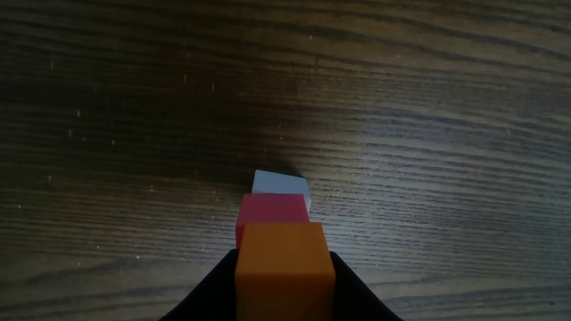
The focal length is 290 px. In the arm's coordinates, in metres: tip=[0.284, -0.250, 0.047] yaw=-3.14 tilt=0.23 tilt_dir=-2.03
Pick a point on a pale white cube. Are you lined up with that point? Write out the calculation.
Pale white cube: at (281, 184)
Going straight down, the gripper lands at: (279, 268)
Error right in the image ≈ 0.003 m
Error up in the image ≈ 0.013 m
Image right, in the arm's axes = (cos(yaw), sin(yaw)) = (cos(-3.14), sin(-3.14)) = (-1.000, -0.002)
Image up, in the arm's axes = (-sin(yaw), cos(yaw)) = (0.002, -1.000)
Move = error right · image right + error up · image up = 0.003 · (-1.000, -0.002) + 0.013 · (0.002, -1.000) = (-0.003, -0.013) m
New position = tip + move = (0.284, -0.250) + (-0.003, -0.013) = (0.281, -0.263) m
Distance to move = √((-0.003)² + (-0.013)²) = 0.013 m
Lined up (within 0.02 m)? 0.013 < 0.02, so yes
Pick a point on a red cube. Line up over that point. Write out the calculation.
Red cube: at (271, 212)
Going straight down, the gripper lands at: (279, 268)
Error right in the image ≈ -0.003 m
Error up in the image ≈ 0.012 m
Image right, in the arm's axes = (cos(yaw), sin(yaw)) = (cos(-3.14), sin(-3.14)) = (-1.000, -0.002)
Image up, in the arm's axes = (-sin(yaw), cos(yaw)) = (0.002, -1.000)
Move = error right · image right + error up · image up = -0.003 · (-1.000, -0.002) + 0.012 · (0.002, -1.000) = (0.003, -0.012) m
New position = tip + move = (0.284, -0.250) + (0.003, -0.012) = (0.287, -0.262) m
Distance to move = √(0.003² + (-0.012)²) = 0.012 m
Lined up to begin with (within 0.02 m)? 0.012 < 0.02, so yes
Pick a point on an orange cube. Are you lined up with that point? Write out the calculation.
Orange cube: at (285, 267)
Going straight down, the gripper lands at: (279, 268)
Error right in the image ≈ 0.001 m
Error up in the image ≈ 0.012 m
Image right, in the arm's axes = (cos(yaw), sin(yaw)) = (cos(-3.14), sin(-3.14)) = (-1.000, -0.002)
Image up, in the arm's axes = (-sin(yaw), cos(yaw)) = (0.002, -1.000)
Move = error right · image right + error up · image up = 0.001 · (-1.000, -0.002) + 0.012 · (0.002, -1.000) = (-0.001, -0.012) m
New position = tip + move = (0.284, -0.250) + (-0.001, -0.012) = (0.283, -0.262) m
Distance to move = √((-0.001)² + (-0.012)²) = 0.012 m
Lined up (within 0.02 m)? 0.012 < 0.02, so yes
